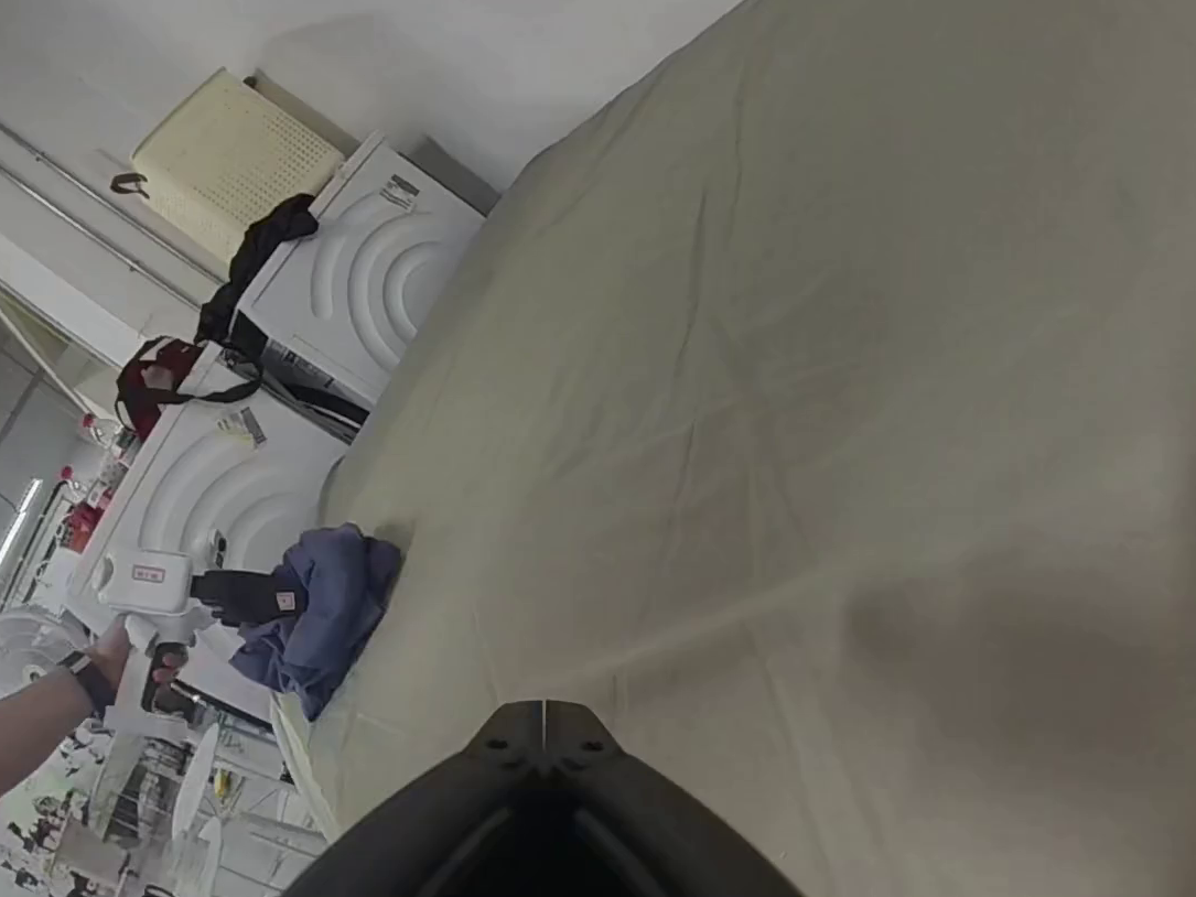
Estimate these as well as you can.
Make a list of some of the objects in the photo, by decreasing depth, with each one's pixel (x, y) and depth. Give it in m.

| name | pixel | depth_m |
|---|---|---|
| white washing machine | [347, 299] | 1.238 |
| white washing machine | [235, 485] | 1.064 |
| red bag | [149, 382] | 1.019 |

